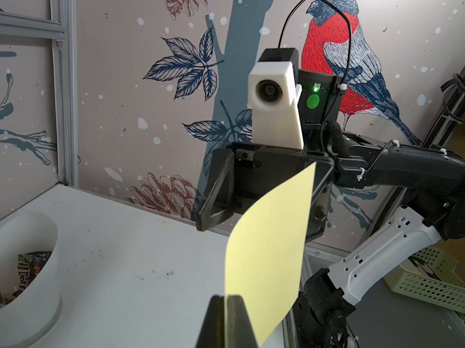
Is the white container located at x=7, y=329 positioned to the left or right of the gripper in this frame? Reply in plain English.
The white container located at x=7, y=329 is positioned to the gripper's left.

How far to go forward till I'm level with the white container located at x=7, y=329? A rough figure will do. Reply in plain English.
The fingertips would come level with the white container located at x=7, y=329 after a forward move of 14 centimeters.

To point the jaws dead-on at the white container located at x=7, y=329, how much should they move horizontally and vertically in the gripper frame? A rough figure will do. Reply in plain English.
In the end effector's frame, pointing the fingers straight at the white container located at x=7, y=329 calls for a shift of 32 centimeters to the left and 25 centimeters down.

